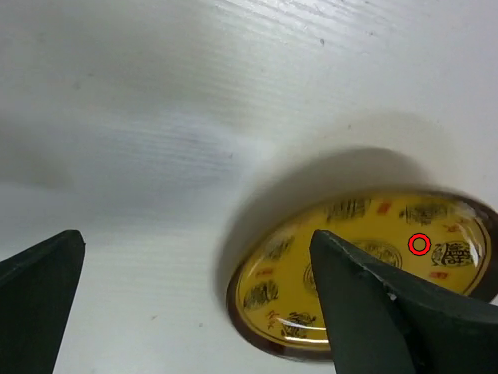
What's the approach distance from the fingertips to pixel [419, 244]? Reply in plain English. Around 2.8 cm to go.
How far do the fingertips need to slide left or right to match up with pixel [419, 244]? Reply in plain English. 12.3 cm right to line up with pixel [419, 244].
